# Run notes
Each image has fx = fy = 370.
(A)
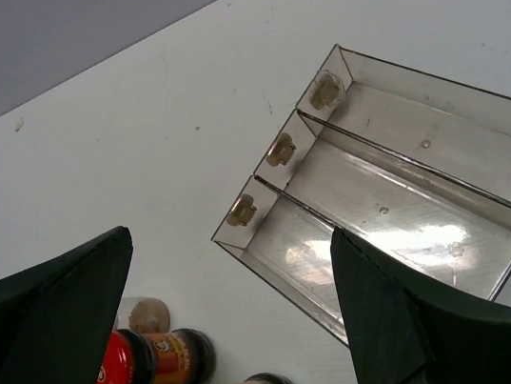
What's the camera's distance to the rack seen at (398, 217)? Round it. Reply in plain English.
The rack seen at (398, 217) sits 36 cm from the camera.
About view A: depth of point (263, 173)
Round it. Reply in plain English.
From the look of it, point (263, 173) is 40 cm from the camera.
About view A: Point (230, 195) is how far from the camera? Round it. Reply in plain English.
Measured from the camera, point (230, 195) is 46 cm away.
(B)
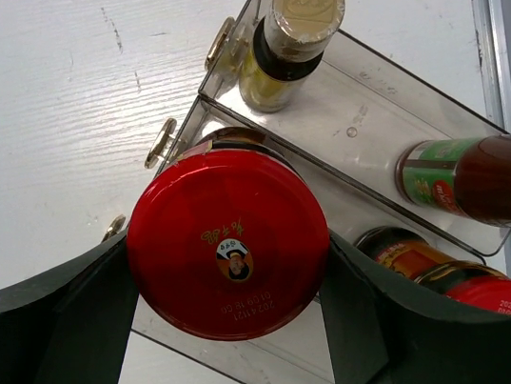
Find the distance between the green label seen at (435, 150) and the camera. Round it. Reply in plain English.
The z-distance from the camera to the green label seen at (435, 150) is 25 cm.
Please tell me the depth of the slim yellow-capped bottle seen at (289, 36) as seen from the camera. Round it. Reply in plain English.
From the look of it, the slim yellow-capped bottle seen at (289, 36) is 14 cm from the camera.
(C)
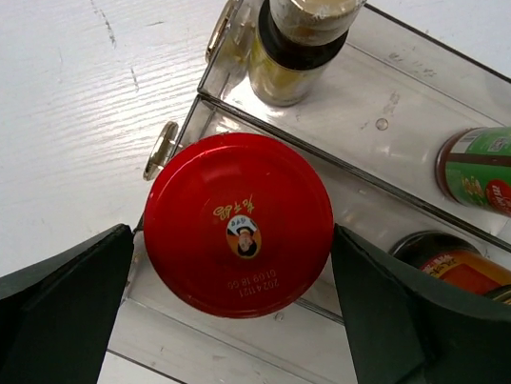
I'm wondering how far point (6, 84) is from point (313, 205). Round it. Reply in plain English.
Straight-line distance, point (313, 205) to point (6, 84): 24 cm.
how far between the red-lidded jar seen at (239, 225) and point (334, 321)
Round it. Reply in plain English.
The vector from the red-lidded jar seen at (239, 225) to point (334, 321) has a length of 19 cm.
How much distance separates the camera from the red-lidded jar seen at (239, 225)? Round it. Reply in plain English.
Along the camera's viewing axis, the red-lidded jar seen at (239, 225) is 13 cm out.
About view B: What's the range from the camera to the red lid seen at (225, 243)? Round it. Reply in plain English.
Measured from the camera, the red lid seen at (225, 243) is 12 cm away.
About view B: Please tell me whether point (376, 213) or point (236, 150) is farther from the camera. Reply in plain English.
Ranking point (376, 213) and point (236, 150) by depth, the farther comes out as point (376, 213).
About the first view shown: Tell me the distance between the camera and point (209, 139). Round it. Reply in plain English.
The depth of point (209, 139) is 51 cm.
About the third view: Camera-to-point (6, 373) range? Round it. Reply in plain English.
The depth of point (6, 373) is 7 cm.
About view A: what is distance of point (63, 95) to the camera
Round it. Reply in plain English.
From the lens, point (63, 95) is about 71 cm away.
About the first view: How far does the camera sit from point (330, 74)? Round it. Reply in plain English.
Point (330, 74) sits 39 cm from the camera.
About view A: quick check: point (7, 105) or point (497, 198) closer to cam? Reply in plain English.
Checking point (7, 105) against point (497, 198), the one with less depth is point (497, 198).
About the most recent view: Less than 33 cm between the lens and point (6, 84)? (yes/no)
yes
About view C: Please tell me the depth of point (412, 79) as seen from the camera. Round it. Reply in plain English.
Point (412, 79) sits 25 cm from the camera.
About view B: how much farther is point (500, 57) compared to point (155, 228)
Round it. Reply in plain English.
From the viewpoint, point (500, 57) is farther than point (155, 228) by approximately 20 cm.
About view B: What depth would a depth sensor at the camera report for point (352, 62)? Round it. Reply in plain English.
The camera is separated from point (352, 62) by 29 cm.
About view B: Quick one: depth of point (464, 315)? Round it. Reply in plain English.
The camera is separated from point (464, 315) by 7 cm.
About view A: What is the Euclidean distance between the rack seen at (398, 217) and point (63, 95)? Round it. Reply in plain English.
The distance from the rack seen at (398, 217) to point (63, 95) is 65 cm.
